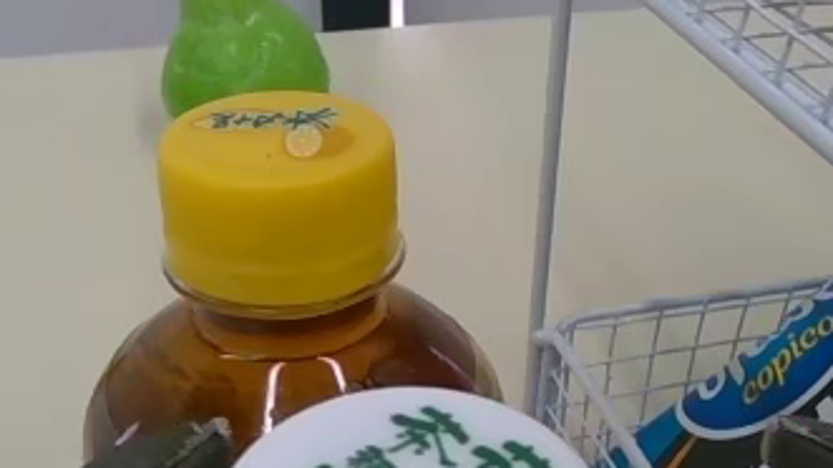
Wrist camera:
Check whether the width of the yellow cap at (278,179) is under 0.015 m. no
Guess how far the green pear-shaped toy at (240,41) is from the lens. 0.423 m
